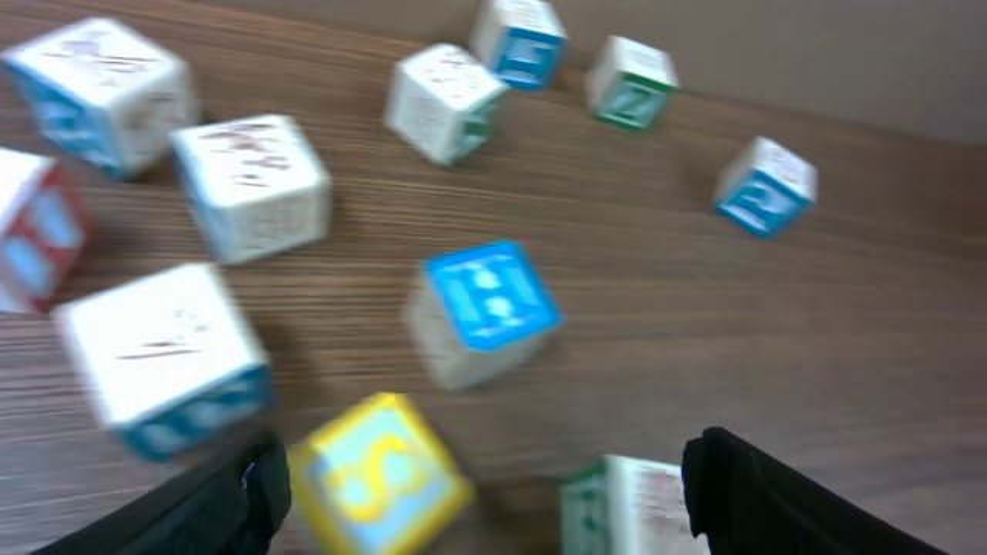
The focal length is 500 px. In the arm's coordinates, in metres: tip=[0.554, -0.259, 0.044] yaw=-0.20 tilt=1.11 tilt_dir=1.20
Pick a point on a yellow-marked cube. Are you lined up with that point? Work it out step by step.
Yellow-marked cube: at (378, 478)
Going straight down, the gripper lands at: (461, 480)
Gap right in the image: about -0.018 m
Gap up in the image: about -0.001 m
Image right, in the arm's axes = (cos(yaw), sin(yaw)) = (cos(-0.20), sin(-0.20)) = (0.980, -0.199)
Image up, in the arm's axes = (-sin(yaw), cos(yaw)) = (0.199, 0.980)
Move = gap right * image right + gap up * image up = -0.018 * (0.980, -0.199) + (-0.001) * (0.199, 0.980) = (-0.018, 0.003) m
New position = tip + move = (0.554, -0.259) + (-0.018, 0.003) = (0.536, -0.256) m
Distance to move = sqrt((-0.018)^2 + 0.003^2) = 0.018 m
Lined up (within 0.02 m)? 0.018 < 0.02, so yes
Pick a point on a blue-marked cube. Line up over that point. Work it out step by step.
Blue-marked cube: at (486, 309)
Going straight down, the gripper lands at: (461, 480)
Gap right in the image: about 0.005 m
Gap up in the image: about 0.046 m
Image right, in the arm's axes = (cos(yaw), sin(yaw)) = (cos(-0.20), sin(-0.20)) = (0.980, -0.199)
Image up, in the arm's axes = (-sin(yaw), cos(yaw)) = (0.199, 0.980)
Move = gap right * image right + gap up * image up = 0.005 * (0.980, -0.199) + 0.046 * (0.199, 0.980) = (0.014, 0.044) m
New position = tip + move = (0.554, -0.259) + (0.014, 0.044) = (0.568, -0.215) m
Distance to move = sqrt(0.014^2 + 0.044^2) = 0.046 m
Lined up before the move (within 0.02 m)? 0.046 >= 0.02, so no
